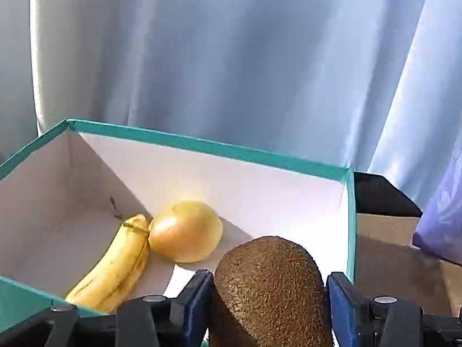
In this wrist-camera image, is the brown kiwi farther from the camera than the box at (12, 247) or closer to it? closer
With respect to the round yellow fruit at (186, 232), where is the brown kiwi in depth from the camera: closer or farther? closer
Looking at the gripper camera image, is the round yellow fruit at (186, 232) wider than 4.5 inches? Write 1 for yes and 0 for no. 0
Left or right: which way does the brown kiwi travel to reach the box at (12, 247) in this shot? left
To end up at the box at (12, 247), should the round yellow fruit at (186, 232) be nudged left or right? left
